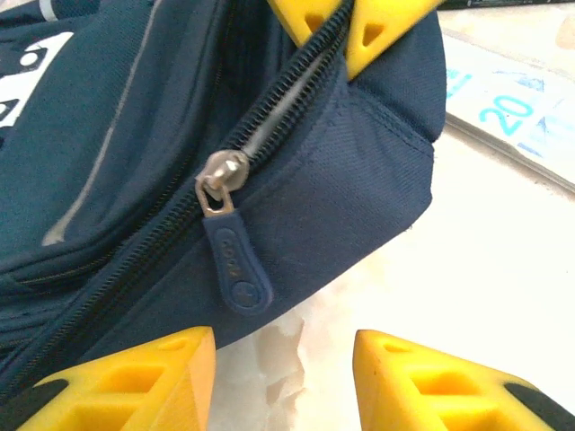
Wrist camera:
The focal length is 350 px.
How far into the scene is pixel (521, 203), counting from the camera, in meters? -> ~0.21 m.
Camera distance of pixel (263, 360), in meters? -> ~0.19 m.
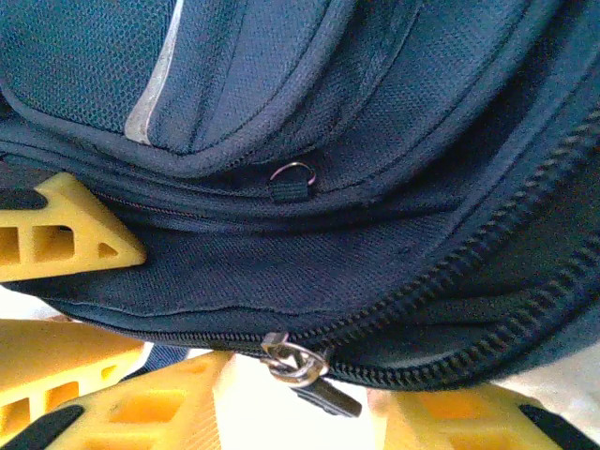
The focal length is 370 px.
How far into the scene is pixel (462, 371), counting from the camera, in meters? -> ~0.06 m.
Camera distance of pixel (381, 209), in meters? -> ~0.09 m.
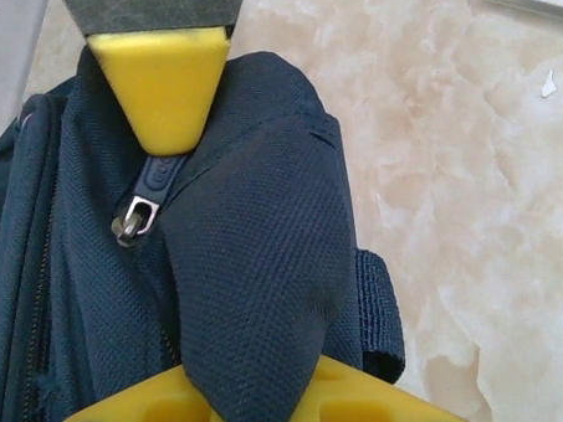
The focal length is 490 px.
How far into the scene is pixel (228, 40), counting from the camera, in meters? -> ~0.12 m.
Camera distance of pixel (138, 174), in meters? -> ~0.13 m.
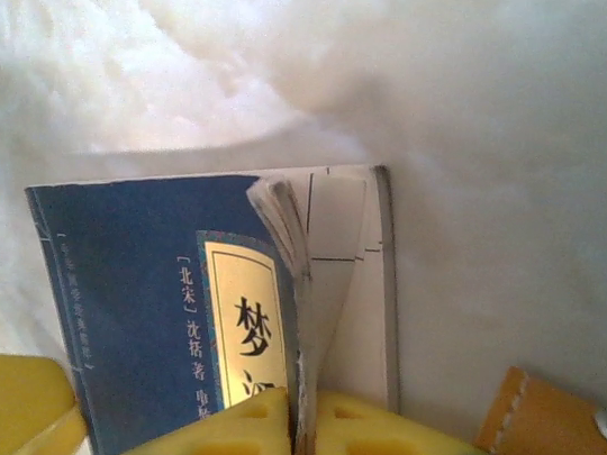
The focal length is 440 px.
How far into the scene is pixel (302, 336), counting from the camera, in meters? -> ~0.09 m.
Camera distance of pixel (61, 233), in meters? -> ~0.15 m.
